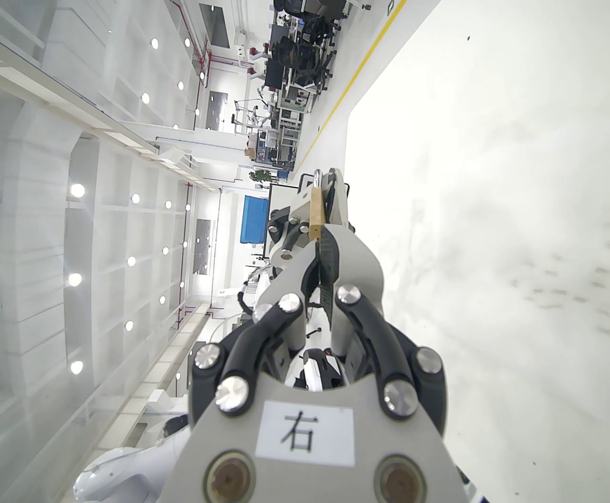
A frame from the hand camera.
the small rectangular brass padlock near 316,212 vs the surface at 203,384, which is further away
The small rectangular brass padlock near 316,212.

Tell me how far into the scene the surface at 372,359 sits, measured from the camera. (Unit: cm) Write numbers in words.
Seven centimetres.

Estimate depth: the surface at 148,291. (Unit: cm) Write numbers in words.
Four hundred seventy-two centimetres.

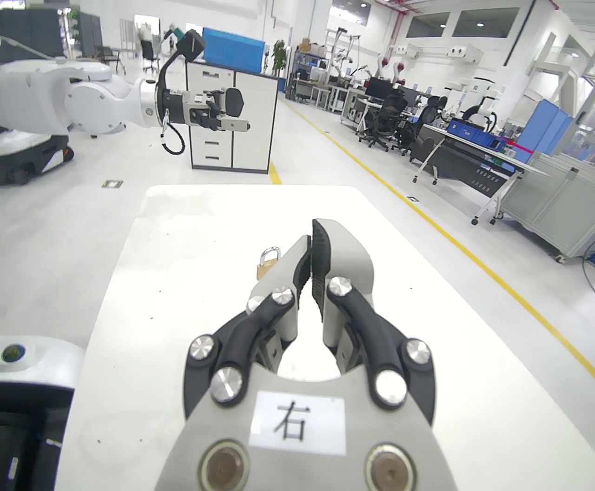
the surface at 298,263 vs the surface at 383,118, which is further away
The surface at 383,118.

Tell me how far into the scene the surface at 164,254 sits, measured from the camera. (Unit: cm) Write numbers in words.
Thirty-eight centimetres.

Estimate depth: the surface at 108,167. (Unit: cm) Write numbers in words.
One hundred ninety-two centimetres.

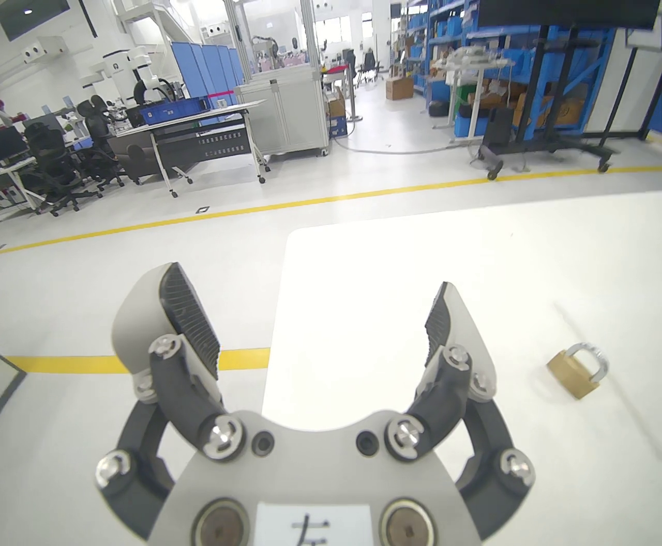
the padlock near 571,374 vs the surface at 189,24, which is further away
The surface at 189,24.

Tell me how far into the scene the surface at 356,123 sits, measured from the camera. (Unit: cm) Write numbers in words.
Three hundred ninety-two centimetres.

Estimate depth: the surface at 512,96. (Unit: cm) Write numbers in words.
Two hundred thirty-nine centimetres.

